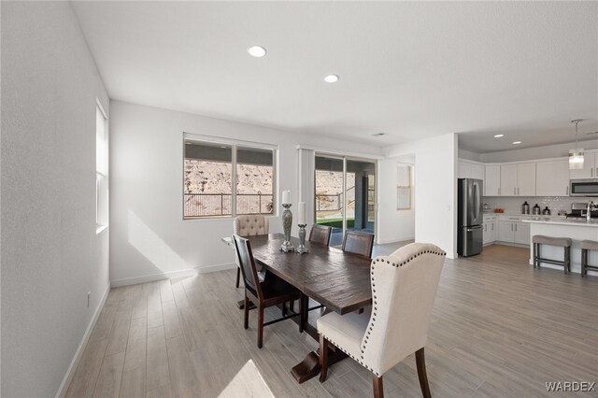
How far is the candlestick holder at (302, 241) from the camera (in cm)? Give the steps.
Edges: (302, 224), (302, 254)
Real span ~ 31.4 cm
Span in pixels = 254 - 224 = 30 px
Focal length ~ 250 px
Distance = focal length * real span / span in pixels = 250 * 31.4 / 30 = 261.7 cm
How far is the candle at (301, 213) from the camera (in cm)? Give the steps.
Edges: (301, 201), (302, 226)
Real span ~ 24.1 cm
Span in pixels = sqrt((302 - 301)**2 + (226 - 201)**2) = 25 px
Distance = focal length * real span / span in pixels = 250 * 24.1 / 25 = 241.0 cm
